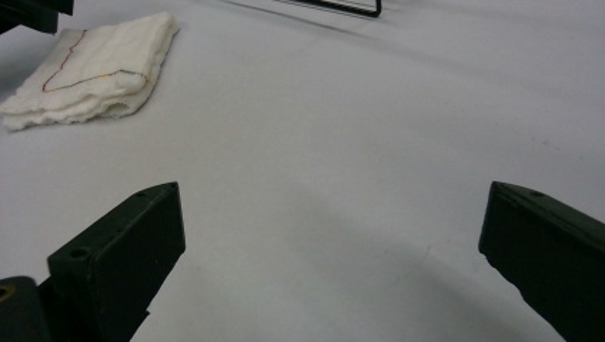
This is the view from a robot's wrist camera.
Q1. Is the spot at pixel (287, 123) nearer the camera than the spot at pixel (49, 110), or is it the reverse?
A1. The closer one is the spot at pixel (287, 123).

Q2. How far away does the towel at (92, 64) sit from the point where this was shot? A rough figure will do.
A2. Approximately 29 cm.

Q3. which one closer to camera, the spot at pixel (160, 221) or the spot at pixel (514, 289)?
A3. It's the spot at pixel (160, 221).

Q4. Please give distance of the spot at pixel (144, 22) from the towel at (92, 64). A rough figure will do.
A4. The distance is about 7 cm.

Q5. What's the z-distance of the spot at pixel (430, 258) from the camera? A rough figure will do.
A5. Close to 13 cm.

Q6. Does the spot at pixel (144, 22) appear deeper in the image than the spot at pixel (301, 177)?
A6. yes

